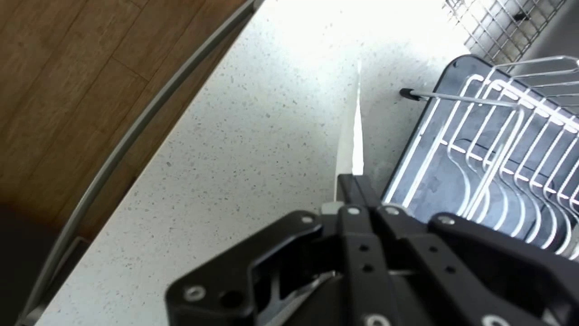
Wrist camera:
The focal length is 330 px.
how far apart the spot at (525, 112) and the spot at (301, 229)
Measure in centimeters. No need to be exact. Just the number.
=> 39
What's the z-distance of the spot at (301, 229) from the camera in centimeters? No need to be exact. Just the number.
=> 11
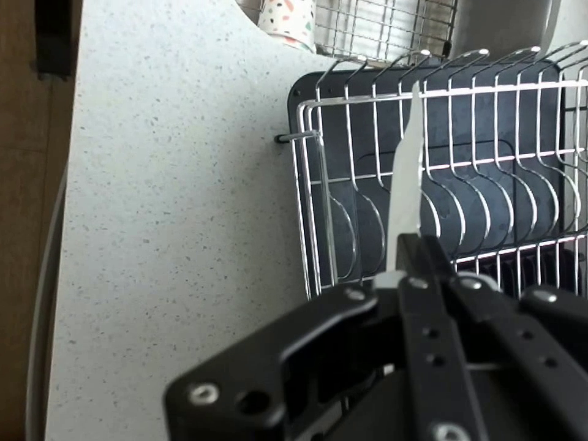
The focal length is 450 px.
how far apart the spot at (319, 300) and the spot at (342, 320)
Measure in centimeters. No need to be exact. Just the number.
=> 1
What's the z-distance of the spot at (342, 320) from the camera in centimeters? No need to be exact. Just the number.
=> 11
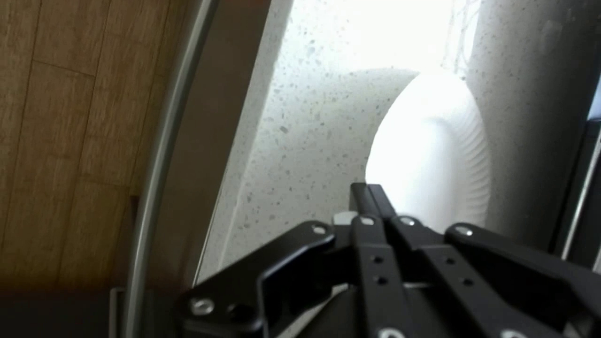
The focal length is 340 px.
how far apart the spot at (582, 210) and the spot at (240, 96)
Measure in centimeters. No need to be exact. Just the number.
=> 27
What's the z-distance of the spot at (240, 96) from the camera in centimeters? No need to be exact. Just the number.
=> 21
